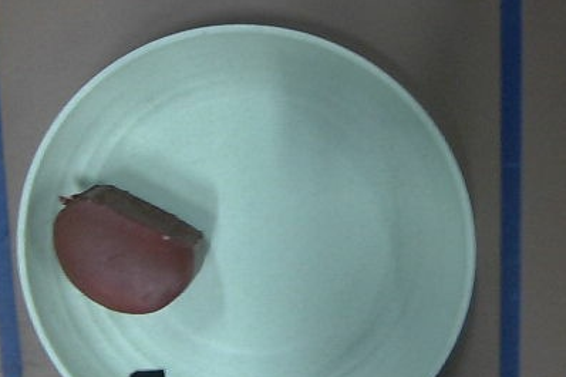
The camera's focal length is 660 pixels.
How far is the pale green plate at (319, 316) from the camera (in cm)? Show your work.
Actual size ≈ 19.9 cm
Edges: (47, 133), (446, 355)
Size in the image = √((446 - 47)² + (355 - 133)²) = 457 px
Depth = focal length · actual size / size in the image = 660 · 19.9 / 457 = 28.7 cm
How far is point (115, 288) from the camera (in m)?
0.273
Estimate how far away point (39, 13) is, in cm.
29.9
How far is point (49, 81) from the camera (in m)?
0.303
